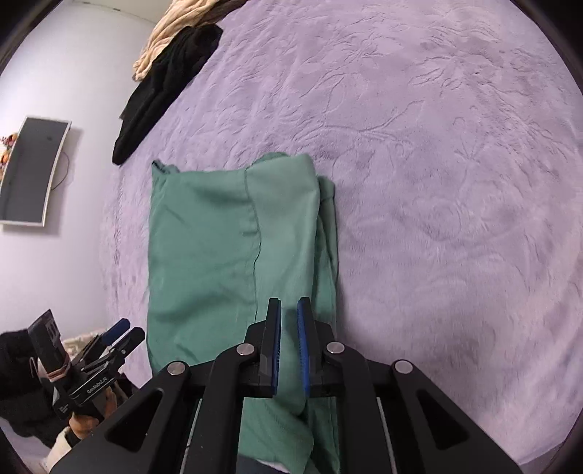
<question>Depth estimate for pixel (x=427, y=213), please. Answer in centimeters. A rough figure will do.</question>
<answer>14</answer>
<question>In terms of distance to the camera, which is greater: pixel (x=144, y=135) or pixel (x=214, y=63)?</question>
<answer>pixel (x=144, y=135)</answer>
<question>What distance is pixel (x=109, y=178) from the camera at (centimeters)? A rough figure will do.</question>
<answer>60</answer>
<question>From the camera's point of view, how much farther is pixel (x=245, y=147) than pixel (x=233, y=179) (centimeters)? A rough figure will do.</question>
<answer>5</answer>
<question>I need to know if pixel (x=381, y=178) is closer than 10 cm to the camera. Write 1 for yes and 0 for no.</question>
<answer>0</answer>
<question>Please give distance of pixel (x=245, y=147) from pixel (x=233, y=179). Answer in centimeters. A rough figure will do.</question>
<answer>7</answer>
